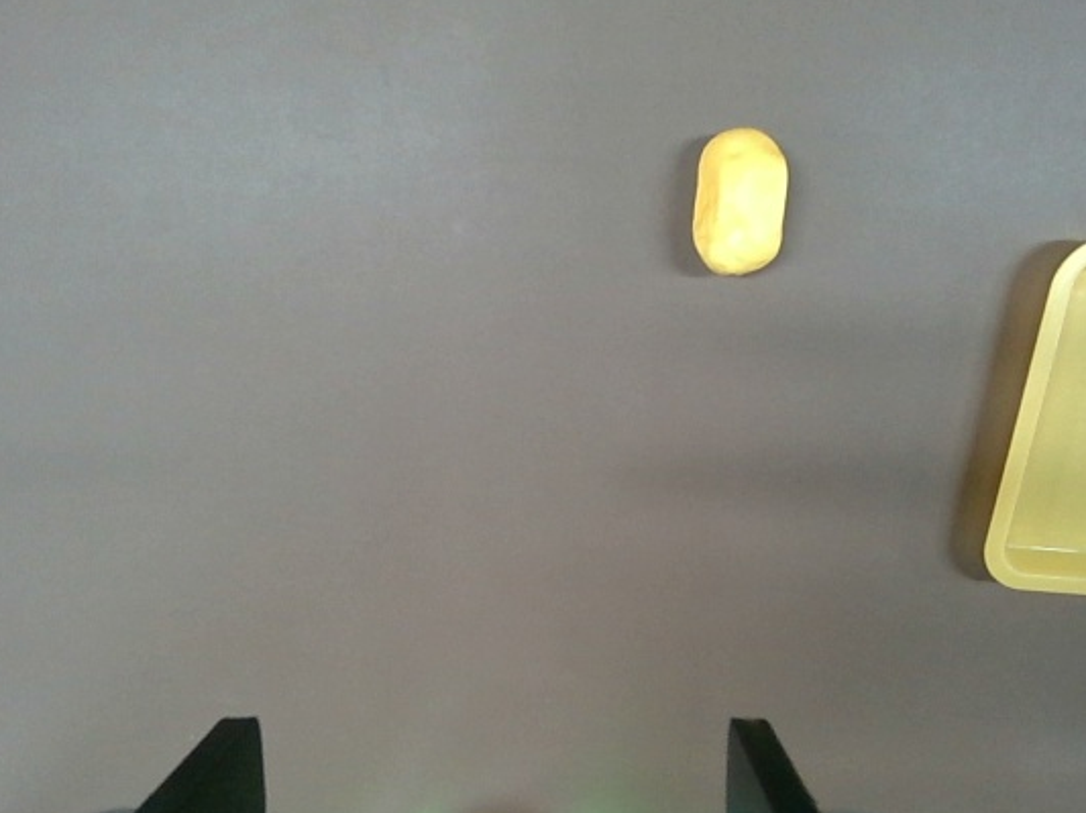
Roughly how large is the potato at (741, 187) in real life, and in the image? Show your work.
Real size ≈ 9.2 cm
Edges: (733, 273), (747, 129)
Size in pixels = √((747 − 733)² + (273 − 129)²) = 145 px
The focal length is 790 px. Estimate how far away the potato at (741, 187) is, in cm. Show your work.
Depth = focal length × real size ÷ size in pixels = 790 × 9.2 ÷ 145 = 50.1 cm
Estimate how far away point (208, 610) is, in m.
0.683
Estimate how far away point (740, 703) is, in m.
0.675
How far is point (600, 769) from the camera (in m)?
0.705
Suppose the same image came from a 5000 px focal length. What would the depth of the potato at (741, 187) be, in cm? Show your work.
Depth = focal length × real size ÷ size in pixels = 5000 × 9.2 ÷ 145 = 317.2 cm
